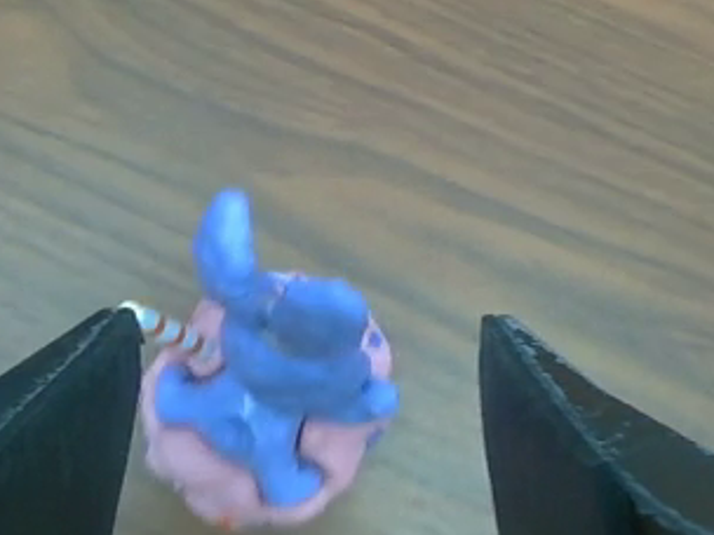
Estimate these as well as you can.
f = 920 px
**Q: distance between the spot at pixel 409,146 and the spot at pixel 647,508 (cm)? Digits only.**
19.4

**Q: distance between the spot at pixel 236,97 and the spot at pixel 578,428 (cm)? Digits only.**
18.1

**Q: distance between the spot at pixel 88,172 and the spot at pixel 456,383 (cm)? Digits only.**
11.5

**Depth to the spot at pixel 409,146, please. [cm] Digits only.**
26.1

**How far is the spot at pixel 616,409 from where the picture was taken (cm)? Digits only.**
10.2

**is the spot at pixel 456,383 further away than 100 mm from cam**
yes

